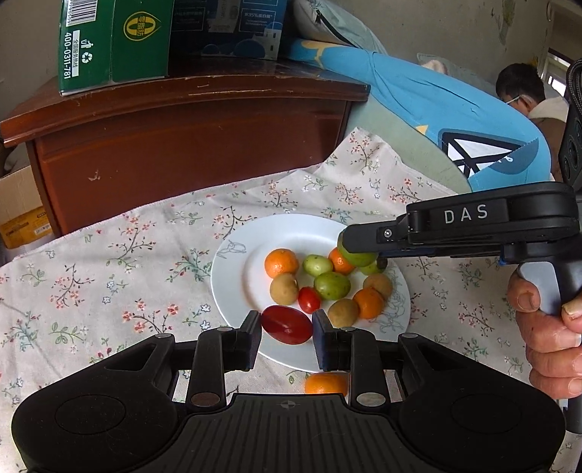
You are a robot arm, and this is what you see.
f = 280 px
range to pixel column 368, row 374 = 7.1 cm
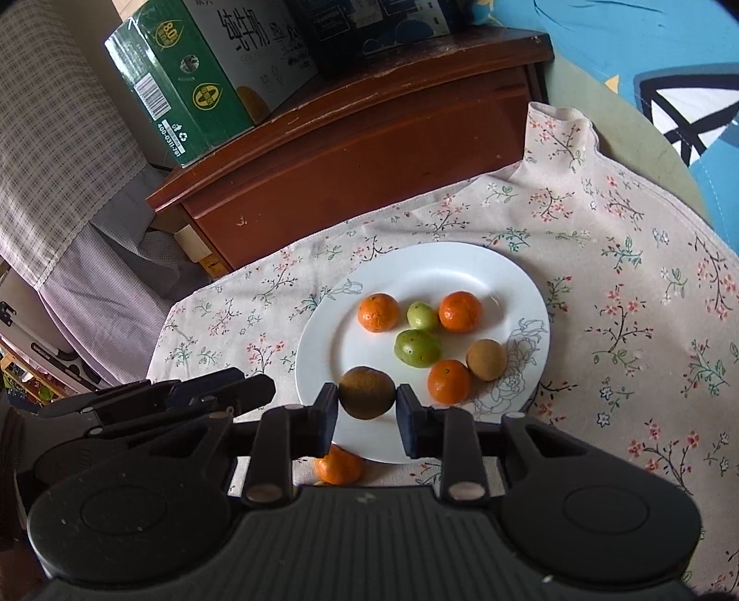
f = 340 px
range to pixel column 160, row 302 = 56.6 cm
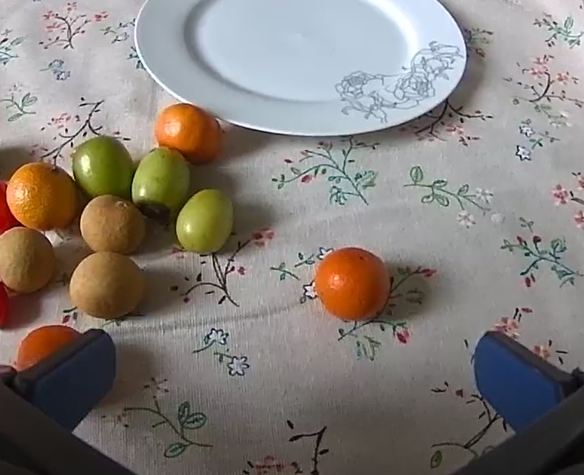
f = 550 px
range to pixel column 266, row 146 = 27.9 cm
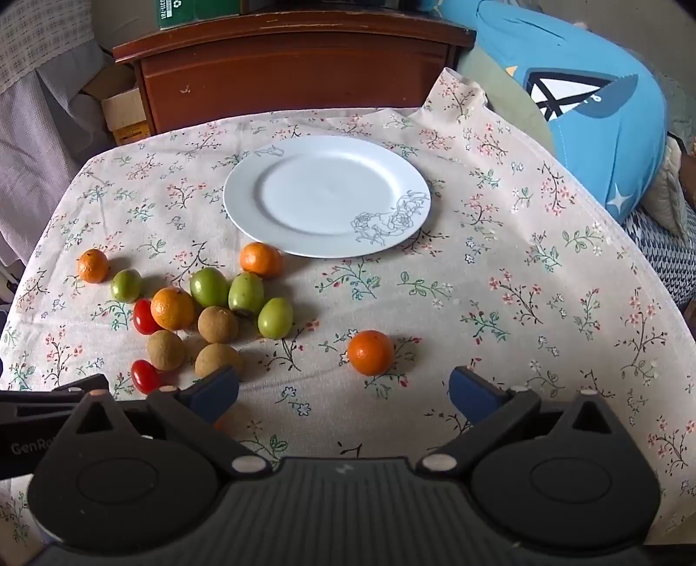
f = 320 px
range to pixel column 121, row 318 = 22.5 cm
